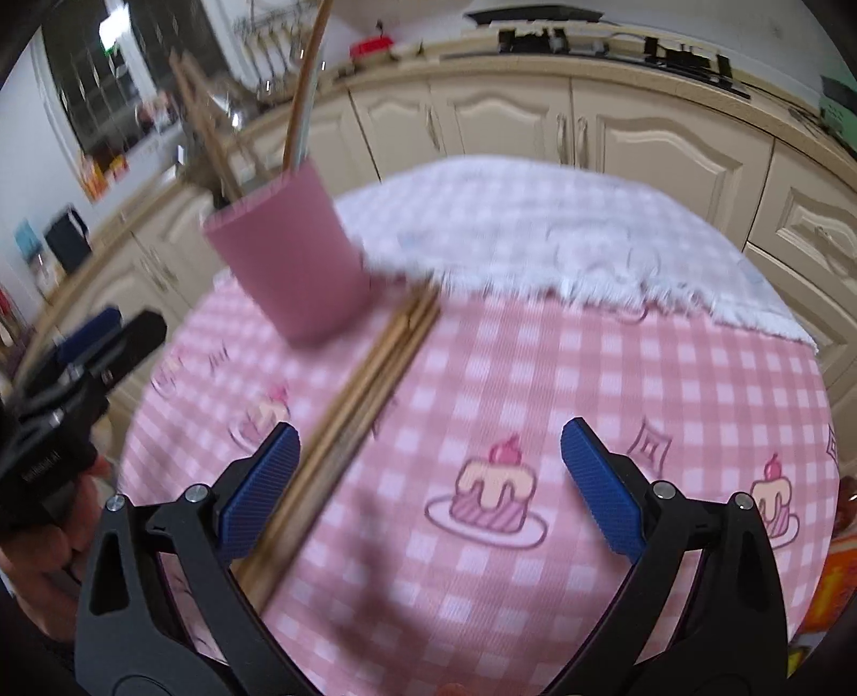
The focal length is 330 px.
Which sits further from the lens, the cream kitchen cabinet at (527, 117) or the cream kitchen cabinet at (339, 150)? From the camera's viewpoint, the farther of the cream kitchen cabinet at (339, 150) and the cream kitchen cabinet at (527, 117) is the cream kitchen cabinet at (339, 150).
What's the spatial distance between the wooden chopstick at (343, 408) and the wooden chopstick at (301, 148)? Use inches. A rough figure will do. The real-world distance between the wooden chopstick at (343, 408) and the wooden chopstick at (301, 148) is approximately 6 inches.
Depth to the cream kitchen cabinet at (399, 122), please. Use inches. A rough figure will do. Along the camera's viewing axis, the cream kitchen cabinet at (399, 122) is 35 inches out.
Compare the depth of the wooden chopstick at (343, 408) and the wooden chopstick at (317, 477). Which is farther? Of the two, the wooden chopstick at (343, 408) and the wooden chopstick at (317, 477), the farther is the wooden chopstick at (343, 408).
